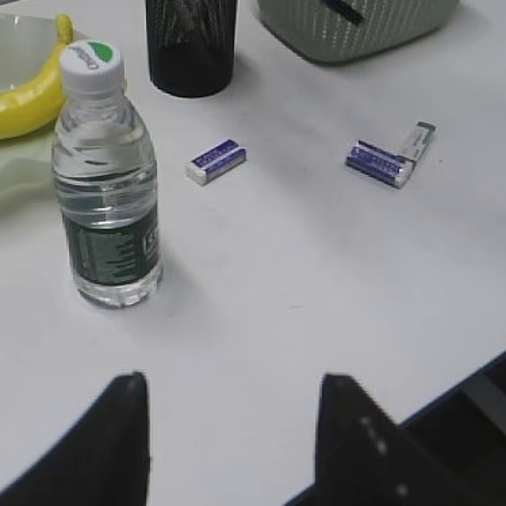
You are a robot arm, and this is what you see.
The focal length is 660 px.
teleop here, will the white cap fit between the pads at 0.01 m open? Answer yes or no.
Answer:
no
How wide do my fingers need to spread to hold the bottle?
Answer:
about 0.055 m
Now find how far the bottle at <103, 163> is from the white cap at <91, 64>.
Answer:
about 0.053 m
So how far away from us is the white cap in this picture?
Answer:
about 0.323 m
